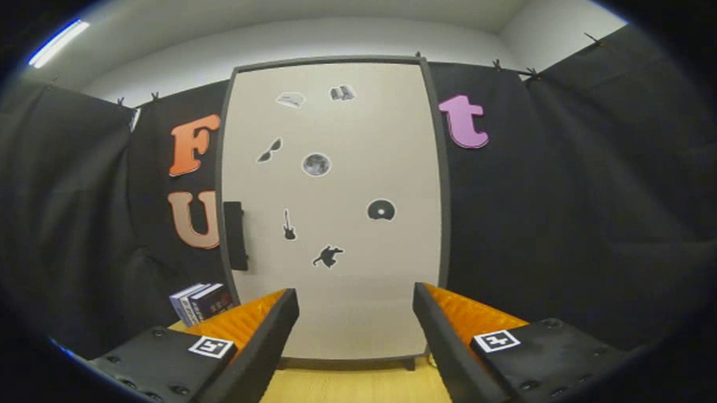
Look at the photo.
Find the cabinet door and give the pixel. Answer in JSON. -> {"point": [333, 224]}
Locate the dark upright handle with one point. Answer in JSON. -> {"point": [234, 236]}
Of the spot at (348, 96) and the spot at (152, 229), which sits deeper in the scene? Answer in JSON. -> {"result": "spot at (152, 229)"}
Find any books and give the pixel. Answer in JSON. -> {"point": [200, 301]}
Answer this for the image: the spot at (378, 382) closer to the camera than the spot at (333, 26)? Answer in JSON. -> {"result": true}
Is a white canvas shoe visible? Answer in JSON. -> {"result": false}
